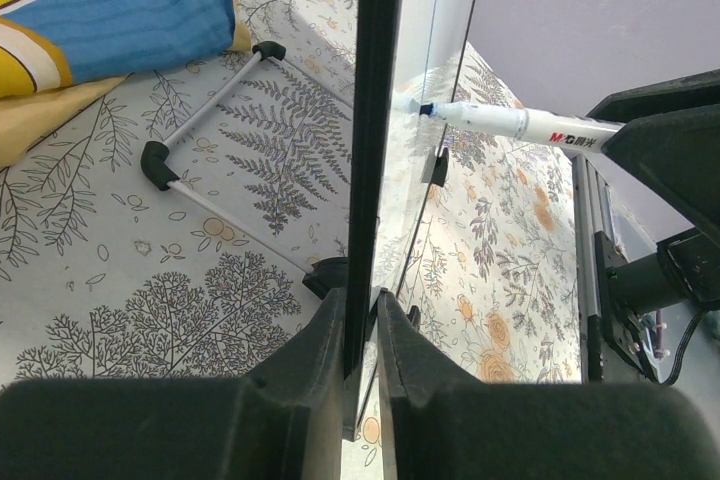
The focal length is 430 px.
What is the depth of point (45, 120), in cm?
17.4
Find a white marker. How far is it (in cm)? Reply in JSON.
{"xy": [531, 125], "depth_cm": 12.9}
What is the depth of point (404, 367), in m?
0.082
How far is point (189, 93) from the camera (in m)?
0.246
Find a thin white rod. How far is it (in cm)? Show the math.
Location: (289, 257)
Endpoints: (170, 182), (312, 271)
Apparent size = √((312 − 170)² + (271 − 182)²) = 168 px
Actual size ≈ 8.7 cm
Depth = focal length × actual size ÷ apparent size = 430 × 8.7 ÷ 168 = 22.3 cm
